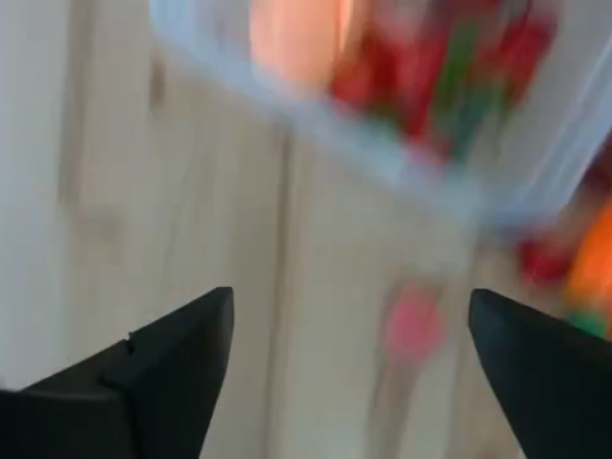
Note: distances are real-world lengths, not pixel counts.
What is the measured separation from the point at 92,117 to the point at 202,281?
0.105 meters

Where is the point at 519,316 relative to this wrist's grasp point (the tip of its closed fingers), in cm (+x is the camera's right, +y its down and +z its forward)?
(3.2, -0.2, -2.4)

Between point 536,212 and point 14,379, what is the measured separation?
30.0 cm

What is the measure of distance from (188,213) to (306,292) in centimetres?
7.8

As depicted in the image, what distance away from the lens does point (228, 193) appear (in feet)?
0.745

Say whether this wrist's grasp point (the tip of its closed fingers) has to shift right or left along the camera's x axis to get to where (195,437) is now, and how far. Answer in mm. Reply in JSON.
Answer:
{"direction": "left", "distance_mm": 35}

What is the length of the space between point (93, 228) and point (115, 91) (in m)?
0.075

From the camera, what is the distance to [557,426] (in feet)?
0.239

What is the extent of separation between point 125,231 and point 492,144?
0.203 metres

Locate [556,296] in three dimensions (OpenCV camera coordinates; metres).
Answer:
(0.134, 0.036, 0.215)

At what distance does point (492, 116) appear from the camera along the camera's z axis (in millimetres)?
215

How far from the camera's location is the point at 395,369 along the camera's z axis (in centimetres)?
22.7

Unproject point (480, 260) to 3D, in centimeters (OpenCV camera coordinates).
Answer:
(9.4, 1.7, 21.9)

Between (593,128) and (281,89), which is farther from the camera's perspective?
(593,128)

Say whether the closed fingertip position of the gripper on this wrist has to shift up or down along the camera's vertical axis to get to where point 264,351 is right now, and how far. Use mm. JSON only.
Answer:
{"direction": "down", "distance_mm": 47}

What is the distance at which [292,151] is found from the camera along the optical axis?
0.730ft

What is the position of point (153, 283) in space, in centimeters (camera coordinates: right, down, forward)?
(-8.4, 3.0, 22.8)

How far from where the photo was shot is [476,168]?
8.54 inches

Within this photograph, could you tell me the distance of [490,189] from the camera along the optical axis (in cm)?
21.7

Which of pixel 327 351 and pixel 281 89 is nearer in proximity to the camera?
pixel 281 89

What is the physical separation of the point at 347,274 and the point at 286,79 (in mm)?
106

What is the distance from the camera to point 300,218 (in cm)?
22.6

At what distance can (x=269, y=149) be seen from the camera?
22.4 cm

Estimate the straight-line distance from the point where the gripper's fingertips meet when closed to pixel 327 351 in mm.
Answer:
129
